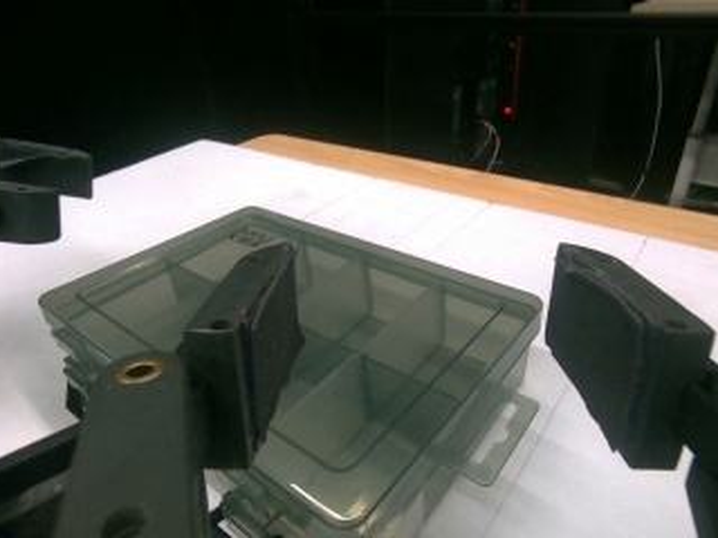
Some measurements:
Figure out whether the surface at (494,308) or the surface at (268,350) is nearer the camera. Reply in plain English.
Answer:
That's the surface at (268,350).
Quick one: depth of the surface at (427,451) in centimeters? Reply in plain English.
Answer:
I'd estimate 15.6 cm.
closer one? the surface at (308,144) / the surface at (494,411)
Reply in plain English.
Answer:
The surface at (494,411) is nearer.
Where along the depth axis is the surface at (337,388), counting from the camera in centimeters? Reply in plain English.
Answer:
Roughly 19.2 cm from the viewpoint.
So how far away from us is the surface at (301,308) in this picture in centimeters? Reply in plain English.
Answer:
Maybe 23.8 cm.
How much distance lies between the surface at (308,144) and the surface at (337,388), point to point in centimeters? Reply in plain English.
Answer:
Approximately 48.9 cm.
